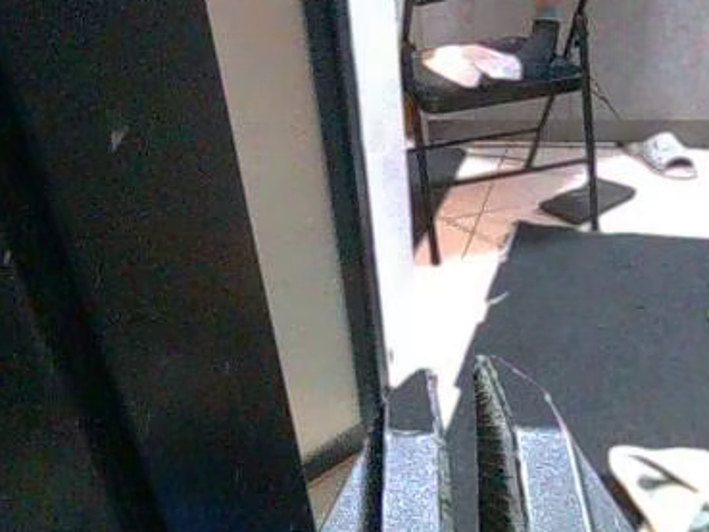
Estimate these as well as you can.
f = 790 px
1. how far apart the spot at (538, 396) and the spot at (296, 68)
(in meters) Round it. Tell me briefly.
0.98 m
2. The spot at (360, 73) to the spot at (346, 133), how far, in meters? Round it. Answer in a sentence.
It comes to 0.09 m.
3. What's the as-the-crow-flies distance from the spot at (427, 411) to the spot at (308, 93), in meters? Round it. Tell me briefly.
About 1.00 m apart.
